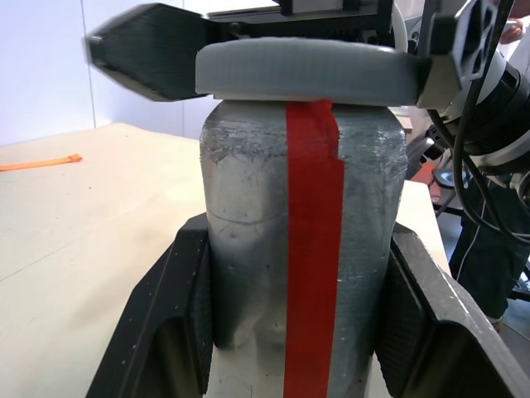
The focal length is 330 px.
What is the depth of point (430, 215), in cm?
50.2
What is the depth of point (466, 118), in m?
0.198
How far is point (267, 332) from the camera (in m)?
0.069
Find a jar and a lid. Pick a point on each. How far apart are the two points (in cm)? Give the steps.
Jar: pixel (298, 249), depth ≈ 6.2 cm
Lid: pixel (306, 70), depth ≈ 5.9 cm
Offset in the image plane ≈ 3.3 cm
Depth offset = 6.2 - 5.9 = 0.3 cm
Straight-line distance = √(offset in the image plane² + depth offset²) = √(3.3² + 0.3²) = 3.3 cm
